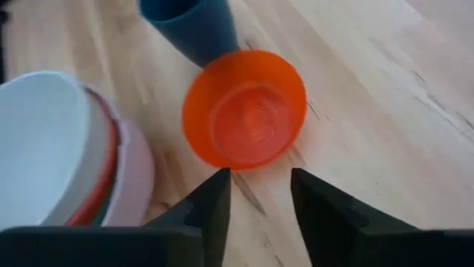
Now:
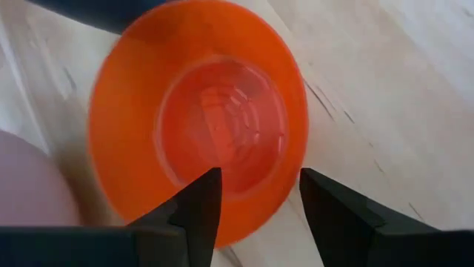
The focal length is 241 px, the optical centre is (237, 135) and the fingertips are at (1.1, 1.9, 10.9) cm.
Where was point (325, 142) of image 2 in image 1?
[313, 130]
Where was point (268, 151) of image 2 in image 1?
[279, 136]
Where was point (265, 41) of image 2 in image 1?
[285, 74]
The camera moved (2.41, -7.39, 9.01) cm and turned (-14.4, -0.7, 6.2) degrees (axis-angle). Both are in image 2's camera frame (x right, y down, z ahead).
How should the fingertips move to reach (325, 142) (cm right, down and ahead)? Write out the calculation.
In image 1: (313, 130)
Lens distortion: small
Corrected for the turn = (313, 130) rotated by (14.4, 0.7, -6.2) degrees = (315, 59)
Disparity in y = 59 - 142 = -83 px
Pixels from centre = 59 - 135 = -76 px
Depth = (focal length · move down - pixels from centre · move ahead) / disparity = (241 · (-7.39) - (-76) · 9.01) / (-83) = (-1780.99 - (-684.76)) / (-83) = -1096.23 / (-83) = 13.2 cm
Right of the camera = (x - centre x) · depth / focal length = (325 - 237) · 13.2 / 241 = 4.8 cm
Down from the camera = (y - centre y) · depth / focal length = (142 - 135) · 13.2 / 241 = 0.4 cm
Offset = (right, down, depth) - fingertips = (4.8, 0.4, 13.2) - (1.1, 1.9, 10.9) = (3.7, -1.5, 2.3) cm
Would closing now pinch that exact spot? no
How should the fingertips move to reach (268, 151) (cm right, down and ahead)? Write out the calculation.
In image 1: (279, 136)
Lens distortion: small
Corrected for the turn = (279, 136) rotated by (14.4, 0.7, -6.2) degrees = (280, 69)
Disparity in y = 69 - 151 = -82 px
Pixels from centre = 69 - 135 = -66 px
Depth = (focal length · move down - pixels from centre · move ahead) / disparity = (241 · (-7.39) - (-66) · 9.01) / (-82) = (-1780.99 - (-594.66)) / (-82) = -1186.33 / (-82) = 14.5 cm
Right of the camera = (x - centre x) · depth / focal length = (268 - 237) · 14.5 / 241 = 1.9 cm
Down from the camera = (y - centre y) · depth / focal length = (151 - 135) · 14.5 / 241 = 1.0 cm
Offset = (right, down, depth) - fingertips = (1.9, 1.0, 14.5) - (1.1, 1.9, 10.9) = (0.8, -0.9, 3.6) cm
Would closing now pinch that exact spot? no
